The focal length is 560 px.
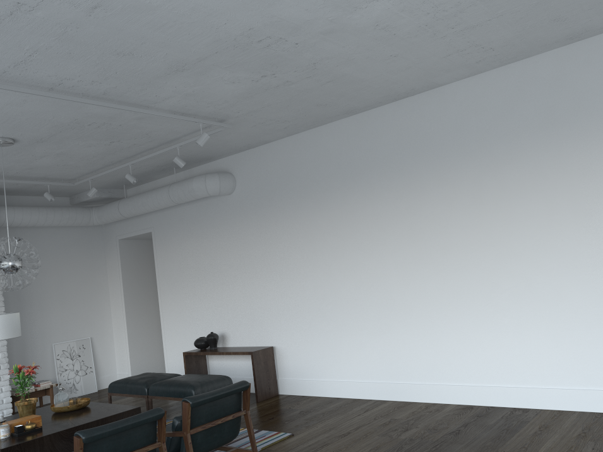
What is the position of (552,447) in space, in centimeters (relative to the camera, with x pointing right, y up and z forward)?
(186, -164, 414)

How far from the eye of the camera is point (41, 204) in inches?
351

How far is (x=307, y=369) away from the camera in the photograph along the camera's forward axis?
690cm

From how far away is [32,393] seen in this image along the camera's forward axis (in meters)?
8.03

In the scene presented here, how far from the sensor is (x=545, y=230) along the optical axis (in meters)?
5.12

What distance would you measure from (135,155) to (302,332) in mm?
3049

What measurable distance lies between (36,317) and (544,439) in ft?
24.1

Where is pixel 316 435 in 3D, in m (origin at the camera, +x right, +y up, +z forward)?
(0.13, -1.94, 5.18)

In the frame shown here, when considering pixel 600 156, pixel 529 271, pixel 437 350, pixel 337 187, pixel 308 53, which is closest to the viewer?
pixel 308 53

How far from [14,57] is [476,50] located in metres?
3.64

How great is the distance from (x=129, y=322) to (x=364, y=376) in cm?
469

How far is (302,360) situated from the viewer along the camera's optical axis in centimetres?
695

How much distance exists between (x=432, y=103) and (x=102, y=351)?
22.2 ft

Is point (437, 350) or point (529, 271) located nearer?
point (529, 271)

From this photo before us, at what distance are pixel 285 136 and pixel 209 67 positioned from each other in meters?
2.60

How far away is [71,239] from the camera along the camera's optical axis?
30.3 feet

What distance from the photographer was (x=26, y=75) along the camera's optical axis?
13.8 ft

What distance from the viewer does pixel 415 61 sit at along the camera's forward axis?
4.93 m

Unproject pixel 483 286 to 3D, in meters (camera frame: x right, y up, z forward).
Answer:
(1.79, -0.59, 5.49)

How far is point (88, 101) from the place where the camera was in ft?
15.5

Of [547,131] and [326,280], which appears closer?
[547,131]

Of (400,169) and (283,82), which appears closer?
(283,82)

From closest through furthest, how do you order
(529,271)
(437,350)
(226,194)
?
(529,271)
(437,350)
(226,194)
